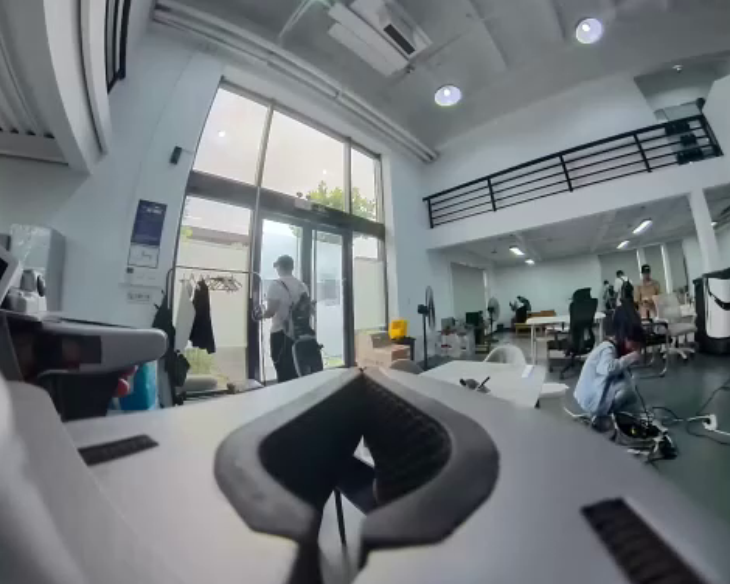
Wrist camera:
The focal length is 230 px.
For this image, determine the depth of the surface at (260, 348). It's about 283 cm away.
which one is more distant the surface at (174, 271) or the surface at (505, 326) I'd go with the surface at (505, 326).
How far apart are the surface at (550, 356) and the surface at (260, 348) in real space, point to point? I'd say 458 cm.
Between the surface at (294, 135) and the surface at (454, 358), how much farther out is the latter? My estimate is 107 cm.
